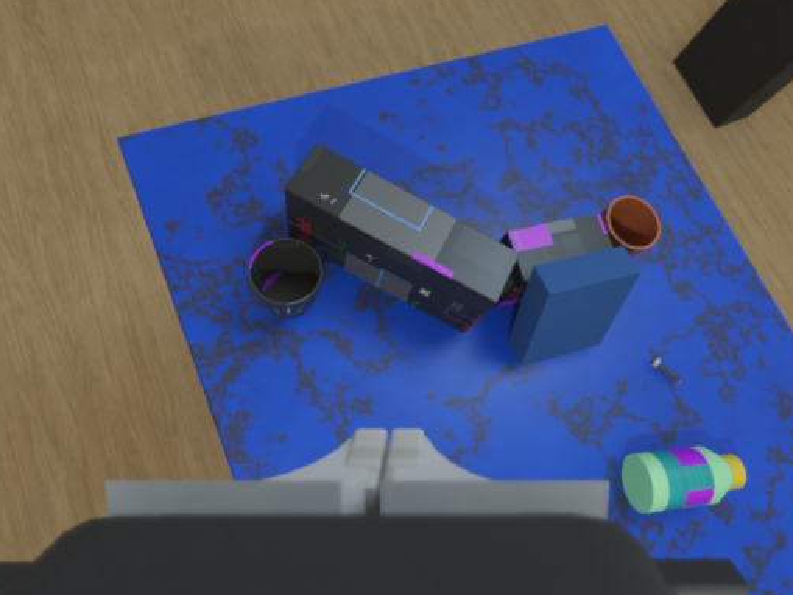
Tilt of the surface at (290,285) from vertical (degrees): 90 degrees
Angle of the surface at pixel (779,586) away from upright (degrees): 90 degrees
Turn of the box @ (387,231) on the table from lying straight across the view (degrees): 27 degrees
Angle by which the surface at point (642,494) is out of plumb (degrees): 0 degrees
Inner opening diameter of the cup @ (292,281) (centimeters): 5 centimetres
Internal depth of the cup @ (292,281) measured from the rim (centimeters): 6 centimetres
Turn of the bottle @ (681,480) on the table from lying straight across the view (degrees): 4 degrees
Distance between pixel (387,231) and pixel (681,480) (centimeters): 33 centimetres
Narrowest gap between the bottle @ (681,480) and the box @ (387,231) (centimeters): 18 centimetres
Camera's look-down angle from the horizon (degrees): 72 degrees
